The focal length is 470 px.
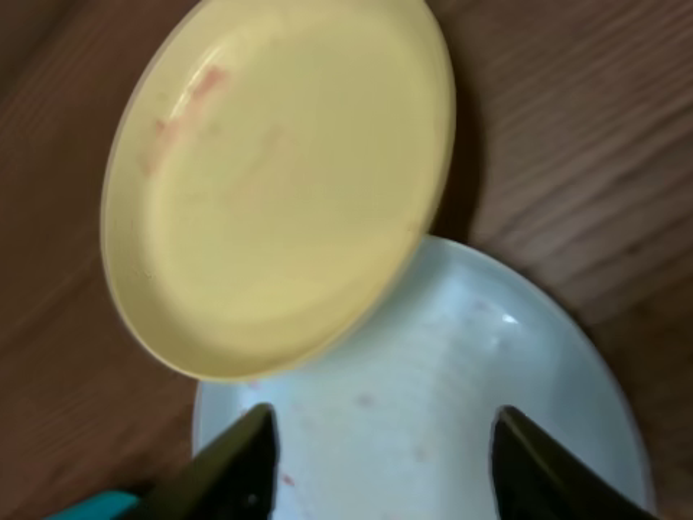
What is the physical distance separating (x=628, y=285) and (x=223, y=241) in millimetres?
177

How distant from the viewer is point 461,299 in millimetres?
179

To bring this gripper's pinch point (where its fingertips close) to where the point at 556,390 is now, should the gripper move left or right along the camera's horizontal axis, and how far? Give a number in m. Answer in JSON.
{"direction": "right", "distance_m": 0.067}

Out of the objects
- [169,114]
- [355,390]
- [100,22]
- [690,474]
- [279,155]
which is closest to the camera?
[690,474]

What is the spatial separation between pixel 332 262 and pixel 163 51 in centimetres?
14.4

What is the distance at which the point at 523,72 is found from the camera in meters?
0.177

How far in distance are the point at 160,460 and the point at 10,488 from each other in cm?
14.4

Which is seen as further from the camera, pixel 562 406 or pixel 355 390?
pixel 355 390

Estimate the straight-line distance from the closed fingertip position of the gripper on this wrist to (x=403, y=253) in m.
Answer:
0.093

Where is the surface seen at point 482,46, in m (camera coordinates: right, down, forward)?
(0.055, -0.086, 0.184)

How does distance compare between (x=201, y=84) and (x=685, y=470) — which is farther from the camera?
(x=201, y=84)

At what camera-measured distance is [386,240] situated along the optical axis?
0.189 metres

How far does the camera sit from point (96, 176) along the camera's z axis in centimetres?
29.5

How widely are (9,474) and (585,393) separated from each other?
365 mm

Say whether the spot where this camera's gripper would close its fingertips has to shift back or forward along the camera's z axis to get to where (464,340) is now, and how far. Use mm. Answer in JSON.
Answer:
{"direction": "forward", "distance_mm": 83}

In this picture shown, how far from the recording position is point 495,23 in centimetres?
18.2

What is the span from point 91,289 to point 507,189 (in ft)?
0.818

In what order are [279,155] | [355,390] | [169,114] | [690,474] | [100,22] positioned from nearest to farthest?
[690,474] < [355,390] < [279,155] < [169,114] < [100,22]

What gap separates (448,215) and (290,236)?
0.234 ft

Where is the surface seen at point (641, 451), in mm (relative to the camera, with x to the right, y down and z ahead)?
(98, 64, 148)

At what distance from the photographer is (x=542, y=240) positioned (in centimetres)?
17.2

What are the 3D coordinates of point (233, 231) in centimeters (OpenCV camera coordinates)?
(-5.4, -1.4, 23.1)

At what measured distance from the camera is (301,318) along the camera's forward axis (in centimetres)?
20.5

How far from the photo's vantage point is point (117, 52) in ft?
0.942

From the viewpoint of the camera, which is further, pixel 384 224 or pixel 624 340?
pixel 384 224

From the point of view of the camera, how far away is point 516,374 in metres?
0.168

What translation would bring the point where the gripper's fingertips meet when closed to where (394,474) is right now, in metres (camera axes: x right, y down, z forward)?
(0.012, 0.052, 0.093)
